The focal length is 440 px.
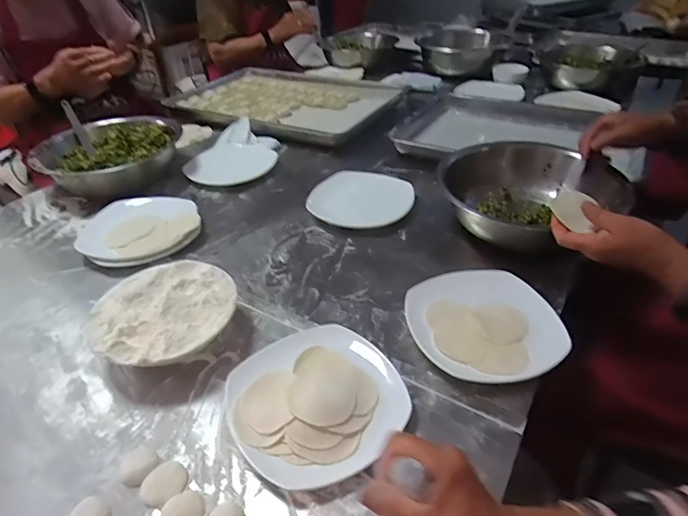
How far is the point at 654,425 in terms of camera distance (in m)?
0.591

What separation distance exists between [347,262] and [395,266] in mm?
75

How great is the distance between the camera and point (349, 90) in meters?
1.281

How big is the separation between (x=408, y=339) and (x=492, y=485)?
0.618 feet

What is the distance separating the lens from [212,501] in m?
0.404

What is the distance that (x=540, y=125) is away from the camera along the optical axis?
1.090 meters

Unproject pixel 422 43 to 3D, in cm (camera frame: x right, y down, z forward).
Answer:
(26.5, -72.8, 148.6)

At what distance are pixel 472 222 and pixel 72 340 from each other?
22.97 inches

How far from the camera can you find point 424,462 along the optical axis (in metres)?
0.304

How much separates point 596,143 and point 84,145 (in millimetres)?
1006

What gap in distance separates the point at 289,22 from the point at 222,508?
156.8cm

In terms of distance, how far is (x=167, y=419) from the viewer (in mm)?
474

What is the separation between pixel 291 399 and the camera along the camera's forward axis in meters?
0.454

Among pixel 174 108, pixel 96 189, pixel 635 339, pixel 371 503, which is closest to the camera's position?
pixel 371 503

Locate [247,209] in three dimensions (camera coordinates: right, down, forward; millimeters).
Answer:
(-179, -90, 816)

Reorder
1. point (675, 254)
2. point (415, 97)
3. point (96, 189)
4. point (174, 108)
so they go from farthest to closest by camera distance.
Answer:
point (415, 97)
point (174, 108)
point (96, 189)
point (675, 254)

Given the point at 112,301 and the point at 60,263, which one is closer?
the point at 112,301

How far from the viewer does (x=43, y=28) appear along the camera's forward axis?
3.445 ft

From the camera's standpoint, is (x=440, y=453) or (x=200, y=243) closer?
(x=440, y=453)

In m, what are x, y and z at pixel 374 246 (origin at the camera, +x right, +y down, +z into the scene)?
(0.049, -0.019, 0.713)

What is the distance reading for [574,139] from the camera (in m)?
1.059

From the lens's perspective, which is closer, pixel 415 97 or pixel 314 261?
pixel 314 261

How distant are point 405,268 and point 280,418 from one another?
31.3 cm
